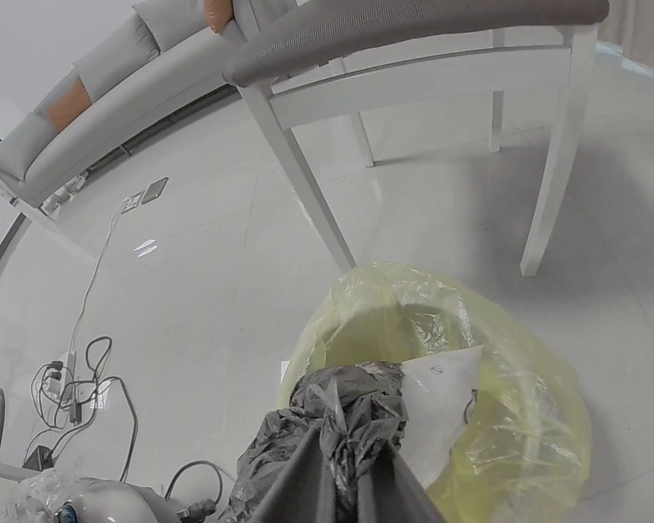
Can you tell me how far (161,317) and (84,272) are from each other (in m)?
0.715

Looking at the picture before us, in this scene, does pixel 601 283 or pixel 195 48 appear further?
pixel 195 48

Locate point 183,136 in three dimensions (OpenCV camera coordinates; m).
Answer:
(-0.830, -0.720, 1.562)

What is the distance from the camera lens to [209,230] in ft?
2.959

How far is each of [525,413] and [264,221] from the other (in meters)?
0.750

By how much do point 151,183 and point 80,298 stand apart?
2.071 feet

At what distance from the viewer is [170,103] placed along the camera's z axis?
151.0 cm

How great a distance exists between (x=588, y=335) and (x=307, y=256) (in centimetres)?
58.1

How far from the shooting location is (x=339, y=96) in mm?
286

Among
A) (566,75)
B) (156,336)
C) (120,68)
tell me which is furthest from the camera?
(120,68)

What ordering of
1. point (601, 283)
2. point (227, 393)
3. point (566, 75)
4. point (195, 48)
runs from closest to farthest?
point (566, 75), point (601, 283), point (227, 393), point (195, 48)

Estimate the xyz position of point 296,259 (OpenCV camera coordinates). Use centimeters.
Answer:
(-7.1, -0.4, 69.6)

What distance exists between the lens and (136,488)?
12.06 inches

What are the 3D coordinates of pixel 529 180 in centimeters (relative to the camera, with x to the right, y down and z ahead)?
(45.9, -18.8, 58.5)

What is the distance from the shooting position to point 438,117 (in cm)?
82.8

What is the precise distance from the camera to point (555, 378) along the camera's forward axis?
0.615ft

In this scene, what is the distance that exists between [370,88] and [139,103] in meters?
1.823

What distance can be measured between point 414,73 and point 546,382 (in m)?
0.291

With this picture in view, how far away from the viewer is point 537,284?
457mm

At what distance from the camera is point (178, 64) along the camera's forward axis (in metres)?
1.333

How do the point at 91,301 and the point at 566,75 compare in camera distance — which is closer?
the point at 566,75

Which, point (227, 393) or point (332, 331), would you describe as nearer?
point (332, 331)

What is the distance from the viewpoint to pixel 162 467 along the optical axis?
50.9 cm
